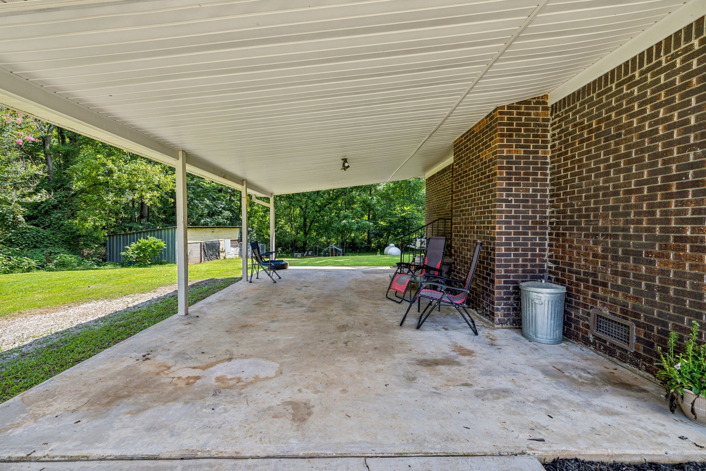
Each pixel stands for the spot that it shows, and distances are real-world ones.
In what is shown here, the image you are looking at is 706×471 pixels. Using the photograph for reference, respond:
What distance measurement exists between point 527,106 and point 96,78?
470cm

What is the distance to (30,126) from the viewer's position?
11.8m

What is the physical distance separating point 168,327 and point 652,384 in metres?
5.25

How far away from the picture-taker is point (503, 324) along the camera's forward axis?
389cm

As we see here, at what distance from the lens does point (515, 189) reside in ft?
12.8

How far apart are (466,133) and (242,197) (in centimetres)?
573

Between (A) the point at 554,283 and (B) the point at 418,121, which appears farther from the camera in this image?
(B) the point at 418,121

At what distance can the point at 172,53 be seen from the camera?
2168 mm

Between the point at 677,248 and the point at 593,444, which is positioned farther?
the point at 677,248

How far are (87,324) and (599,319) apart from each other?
22.0 ft

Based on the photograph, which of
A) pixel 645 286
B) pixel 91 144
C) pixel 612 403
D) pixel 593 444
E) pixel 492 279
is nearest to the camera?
pixel 593 444

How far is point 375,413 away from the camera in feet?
6.78

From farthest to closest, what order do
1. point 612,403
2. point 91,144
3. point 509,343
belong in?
point 91,144 > point 509,343 > point 612,403

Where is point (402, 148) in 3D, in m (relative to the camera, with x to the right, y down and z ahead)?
(0.98, -1.73, 5.86)

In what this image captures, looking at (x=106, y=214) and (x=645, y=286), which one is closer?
(x=645, y=286)

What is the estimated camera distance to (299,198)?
67.2 feet

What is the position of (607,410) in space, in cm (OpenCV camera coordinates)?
(180, 124, 208)

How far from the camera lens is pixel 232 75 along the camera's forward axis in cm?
254

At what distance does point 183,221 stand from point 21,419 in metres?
3.08

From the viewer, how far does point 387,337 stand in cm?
359

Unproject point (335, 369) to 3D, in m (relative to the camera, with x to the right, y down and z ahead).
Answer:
(-0.17, 1.25, 2.74)

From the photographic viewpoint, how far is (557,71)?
10.3ft

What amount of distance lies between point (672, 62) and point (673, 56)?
0.04 metres
